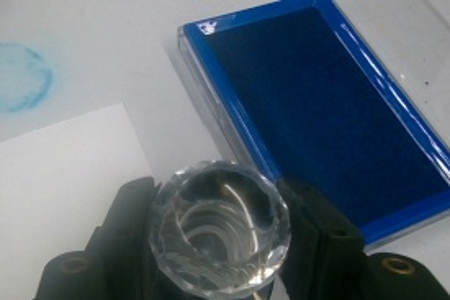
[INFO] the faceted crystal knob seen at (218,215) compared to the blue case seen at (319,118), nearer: faceted crystal knob
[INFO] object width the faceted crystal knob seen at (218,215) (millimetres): 32
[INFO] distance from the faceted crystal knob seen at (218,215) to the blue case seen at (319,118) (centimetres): 10.2
